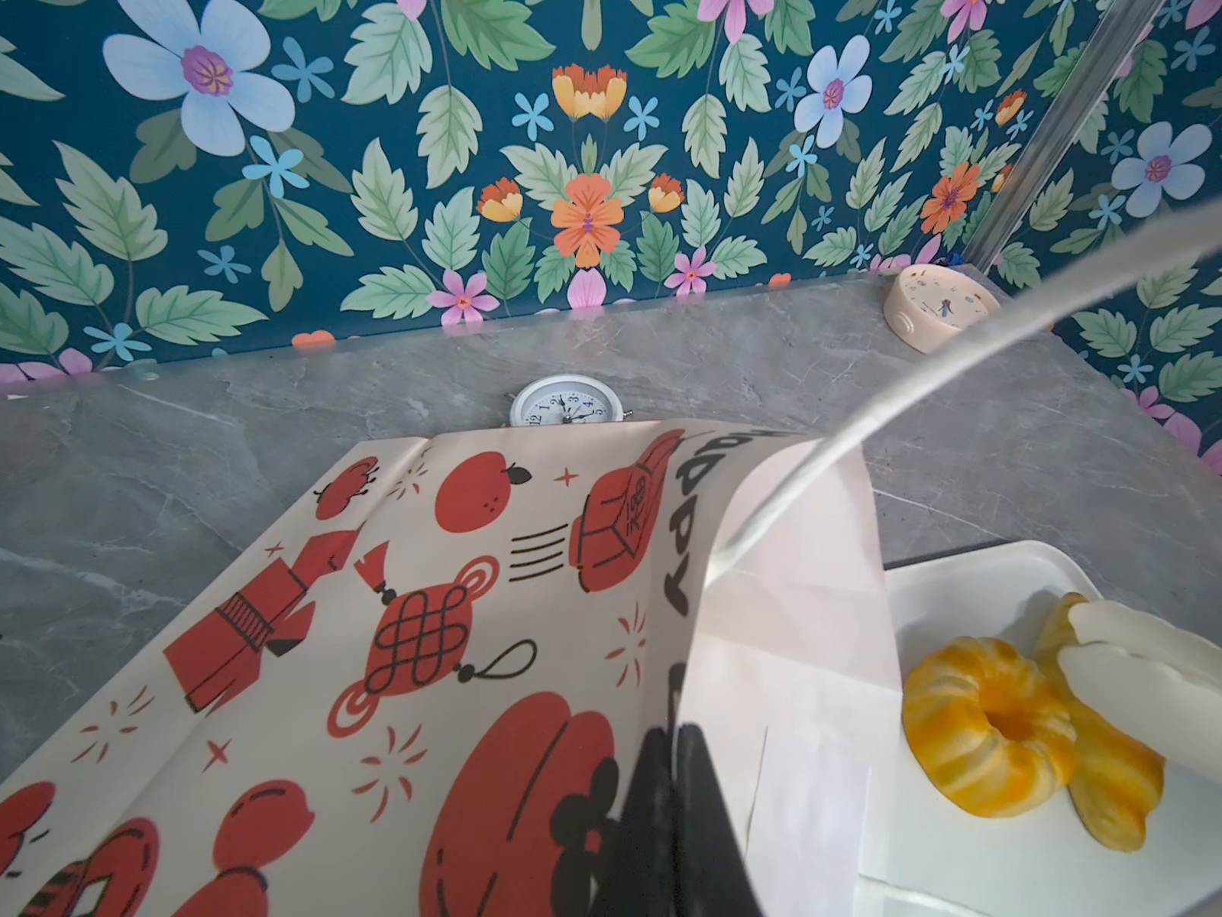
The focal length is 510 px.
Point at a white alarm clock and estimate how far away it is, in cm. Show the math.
Location: (562, 399)
Endpoints: (513, 402), (617, 396)
Span in the image = √((617 - 513)² + (402 - 396)²) = 104 px
Actual span ≈ 7.5 cm
Depth = focal length · actual span / span in the image = 510 · 7.5 / 104 = 36.8 cm
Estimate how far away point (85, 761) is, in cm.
20.7
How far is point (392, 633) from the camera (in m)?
0.180
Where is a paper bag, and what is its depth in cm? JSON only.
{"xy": [368, 740], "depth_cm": 15.1}
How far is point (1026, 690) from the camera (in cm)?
30.2
